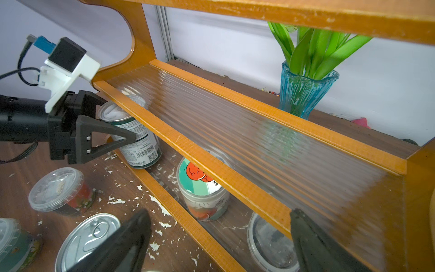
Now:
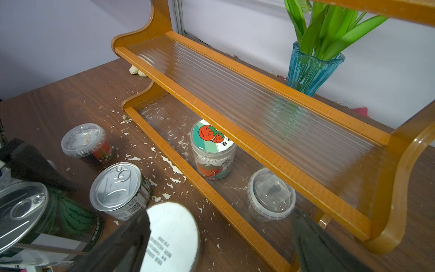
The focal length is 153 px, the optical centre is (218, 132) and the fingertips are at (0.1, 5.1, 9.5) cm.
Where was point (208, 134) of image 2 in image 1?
[197, 172]
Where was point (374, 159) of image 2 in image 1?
[393, 192]
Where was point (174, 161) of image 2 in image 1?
[162, 201]
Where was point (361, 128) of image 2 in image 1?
[371, 154]
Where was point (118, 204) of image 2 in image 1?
out of view
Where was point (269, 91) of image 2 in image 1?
[262, 117]
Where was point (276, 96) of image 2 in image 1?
[270, 121]
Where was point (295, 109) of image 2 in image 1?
[291, 136]
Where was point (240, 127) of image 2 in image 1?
[230, 167]
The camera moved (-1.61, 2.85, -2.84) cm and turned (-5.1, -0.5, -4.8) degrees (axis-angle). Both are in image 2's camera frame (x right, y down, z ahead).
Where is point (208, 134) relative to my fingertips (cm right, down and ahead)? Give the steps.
In image 1: (197, 172)
Lens distortion: small, but non-square pixels can throw off triangulation
Depth by eye ≈ 26.0 cm
Right of the camera = (x - centre x) * depth / focal length = (208 - 218) * 26.0 / 153 = -1.7 cm
Down from the camera = (y - centre y) * depth / focal length = (134 - 132) * 26.0 / 153 = 0.3 cm
Offset = (right, down, depth) - fingertips = (-1.7, 0.3, 26.0) - (0.1, 5.1, 9.5) = (-1.8, -4.8, 16.5) cm
Between the fingers? no
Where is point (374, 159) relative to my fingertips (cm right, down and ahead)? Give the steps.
In image 1: (393, 192)
Lens distortion: small
Corrected for the turn = (393, 192) rotated by (5.1, 0.5, 4.8) degrees = (385, 191)
Parallax in y = 191 - 159 = 32 px
Pixels from centre = 191 - 132 = 59 px
Depth = (focal length * move down - pixels from centre * move ahead) / parallax = (153 * 2.85 - 59 * (-2.84)) / 32 = (436.05 - (-167.56)) / 32 = 603.61 / 32 = 18.9 cm
Right of the camera ≈ 19.5 cm
Down from the camera ≈ 3.1 cm
Offset = (right, down, depth) - fingertips = (19.5, 3.1, 18.9) - (0.1, 5.1, 9.5) = (19.4, -2.0, 9.4) cm
Between the fingers? no
